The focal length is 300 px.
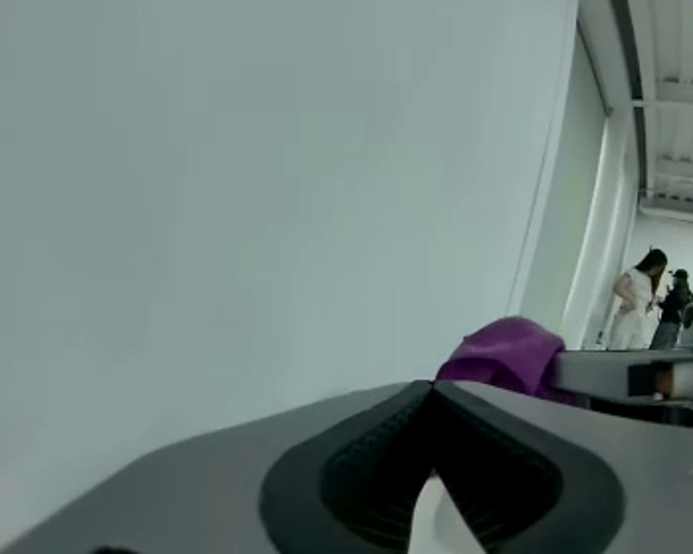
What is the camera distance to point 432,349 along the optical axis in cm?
58.0

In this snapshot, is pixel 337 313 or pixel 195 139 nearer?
pixel 195 139

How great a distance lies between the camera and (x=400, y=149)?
0.402 metres

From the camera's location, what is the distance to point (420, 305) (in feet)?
1.715

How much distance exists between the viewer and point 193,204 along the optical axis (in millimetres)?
286

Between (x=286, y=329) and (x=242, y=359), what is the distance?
63mm

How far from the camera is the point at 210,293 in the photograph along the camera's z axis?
0.325m

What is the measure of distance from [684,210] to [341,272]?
17.197ft

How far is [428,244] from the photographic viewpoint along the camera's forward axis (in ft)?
1.616

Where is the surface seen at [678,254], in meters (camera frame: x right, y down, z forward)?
(4.599, -0.173, 2.576)

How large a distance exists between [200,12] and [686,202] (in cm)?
546.1

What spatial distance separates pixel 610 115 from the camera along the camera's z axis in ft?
5.088

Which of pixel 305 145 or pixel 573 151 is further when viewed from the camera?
pixel 573 151

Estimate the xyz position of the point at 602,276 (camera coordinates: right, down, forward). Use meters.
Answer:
(1.937, 0.046, 1.754)

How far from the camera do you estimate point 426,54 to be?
0.367 m

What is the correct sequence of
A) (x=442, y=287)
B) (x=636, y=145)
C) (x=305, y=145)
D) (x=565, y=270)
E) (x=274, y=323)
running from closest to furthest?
(x=305, y=145) < (x=274, y=323) < (x=442, y=287) < (x=565, y=270) < (x=636, y=145)

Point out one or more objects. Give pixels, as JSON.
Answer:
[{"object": "cloth", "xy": [501, 353]}]

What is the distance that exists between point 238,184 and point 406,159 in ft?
0.789
